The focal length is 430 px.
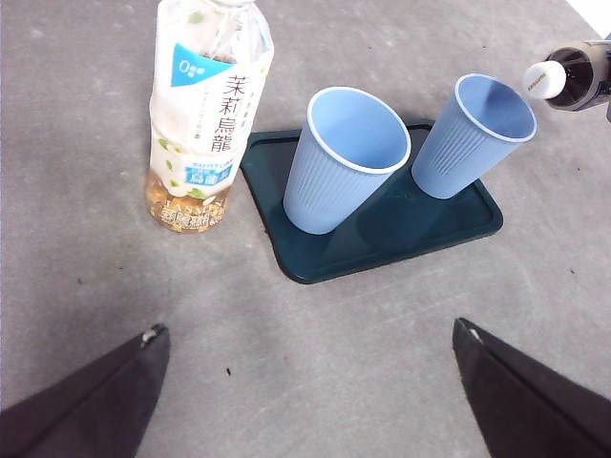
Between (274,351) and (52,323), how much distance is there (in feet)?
0.495

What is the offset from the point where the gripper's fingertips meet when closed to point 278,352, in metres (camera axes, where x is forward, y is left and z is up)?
(0.203, 0.027, -0.063)

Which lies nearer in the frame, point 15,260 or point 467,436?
point 15,260

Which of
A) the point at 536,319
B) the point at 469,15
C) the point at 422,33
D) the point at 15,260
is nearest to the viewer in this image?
the point at 15,260

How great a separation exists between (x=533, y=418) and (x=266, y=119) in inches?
15.95

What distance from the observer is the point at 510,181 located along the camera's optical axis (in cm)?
52.1

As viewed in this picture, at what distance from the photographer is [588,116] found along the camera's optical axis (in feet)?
2.176

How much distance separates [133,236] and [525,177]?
45.2cm

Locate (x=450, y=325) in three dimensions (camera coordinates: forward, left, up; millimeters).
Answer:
(387, -122, -86)

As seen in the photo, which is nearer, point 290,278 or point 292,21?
point 290,278

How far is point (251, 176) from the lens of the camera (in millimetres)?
398

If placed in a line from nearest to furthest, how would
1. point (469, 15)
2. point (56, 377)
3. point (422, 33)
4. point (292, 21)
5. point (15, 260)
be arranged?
1. point (56, 377)
2. point (15, 260)
3. point (292, 21)
4. point (422, 33)
5. point (469, 15)

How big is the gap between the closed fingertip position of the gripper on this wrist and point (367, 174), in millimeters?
191

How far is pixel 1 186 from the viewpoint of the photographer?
325 mm

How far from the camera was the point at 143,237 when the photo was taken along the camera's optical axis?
1.114 feet

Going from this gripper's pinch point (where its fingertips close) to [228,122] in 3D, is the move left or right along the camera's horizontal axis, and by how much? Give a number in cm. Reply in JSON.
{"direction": "left", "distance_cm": 5.0}

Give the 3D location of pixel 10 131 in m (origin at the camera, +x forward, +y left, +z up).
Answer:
(0.350, 0.243, 0.079)

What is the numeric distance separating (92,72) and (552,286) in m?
0.500

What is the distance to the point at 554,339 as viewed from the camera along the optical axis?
0.416m

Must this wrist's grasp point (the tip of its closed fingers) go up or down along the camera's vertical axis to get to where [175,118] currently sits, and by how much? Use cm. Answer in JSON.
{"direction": "up", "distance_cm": 9.4}

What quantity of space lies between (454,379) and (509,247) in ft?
0.564

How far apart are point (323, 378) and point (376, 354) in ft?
0.167

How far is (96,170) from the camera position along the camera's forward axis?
35.6 cm

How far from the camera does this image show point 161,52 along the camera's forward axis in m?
0.229

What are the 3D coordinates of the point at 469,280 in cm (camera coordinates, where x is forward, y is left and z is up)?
(42.1, -15.2, -4.9)

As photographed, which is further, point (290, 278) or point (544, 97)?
point (544, 97)

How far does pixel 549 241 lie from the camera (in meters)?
0.487
